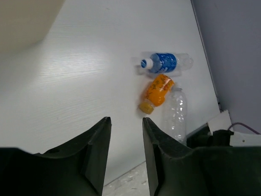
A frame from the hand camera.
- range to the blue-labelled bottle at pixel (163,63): 0.51 meters.
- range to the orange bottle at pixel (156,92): 0.46 meters.
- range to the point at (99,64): 0.43 meters.
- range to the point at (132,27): 0.51 meters.
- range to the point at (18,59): 0.33 meters.
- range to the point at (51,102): 0.36 meters.
